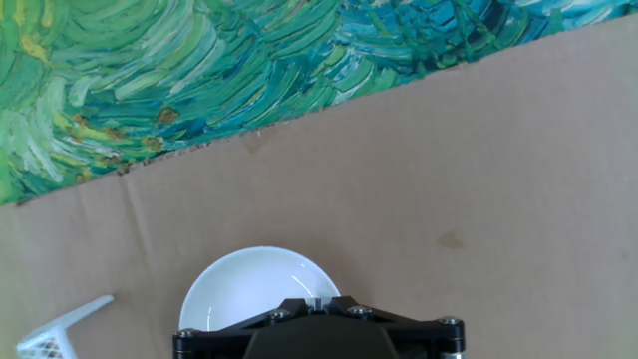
please estimate depth for the spot at pixel 60,43
Roughly is fine.

12 in

Camera distance of the spot at pixel 351,55? Roughly is fine.

12 in

So how far is the spot at pixel 584,44 from the spot at pixel 142,329? Roughly is fine.

13 in

Can you tell how far the spot at pixel 584,44 is from the camera? Roughly is fine.

11 in

The spot at pixel 142,329 is how far from the camera? Roughly is fine.

12 in

I want to know how far the spot at pixel 123,246 is from the camera. Roughly is fine.

12 in

distance from the spot at pixel 123,246 to the spot at pixel 60,43? Roughly is fine.

6 in

